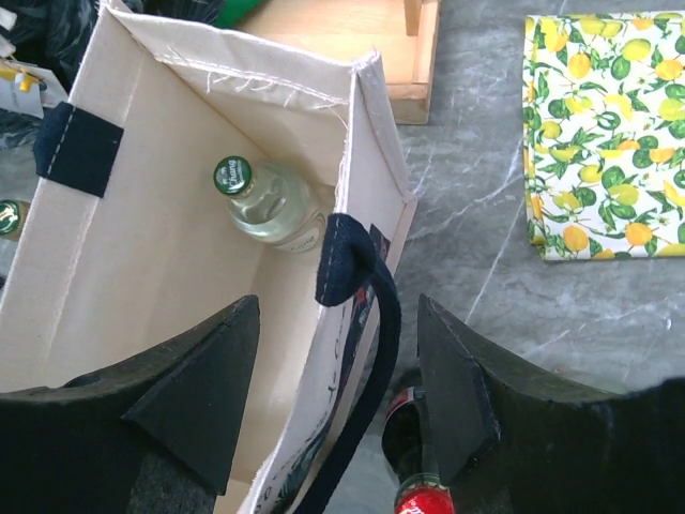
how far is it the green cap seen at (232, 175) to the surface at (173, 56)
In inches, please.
3.1
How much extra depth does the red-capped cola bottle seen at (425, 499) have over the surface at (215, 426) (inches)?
2.2
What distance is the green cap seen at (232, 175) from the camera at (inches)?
10.8
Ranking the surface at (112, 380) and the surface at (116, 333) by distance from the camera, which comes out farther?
surface at (116, 333)
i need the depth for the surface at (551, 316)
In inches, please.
15.2
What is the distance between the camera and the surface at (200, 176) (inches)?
11.3
